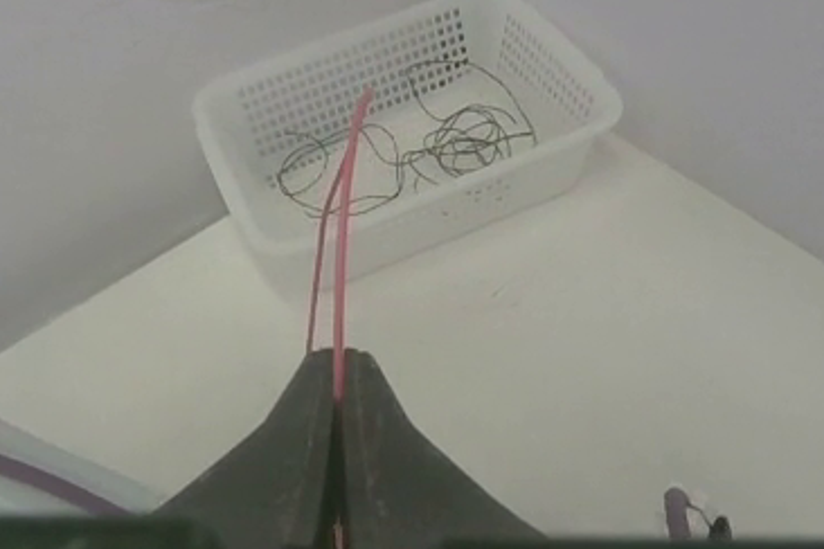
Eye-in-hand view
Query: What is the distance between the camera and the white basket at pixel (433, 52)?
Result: 94.0 centimetres from the camera.
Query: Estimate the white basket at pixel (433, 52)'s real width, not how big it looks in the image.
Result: My estimate is 35.7 centimetres.
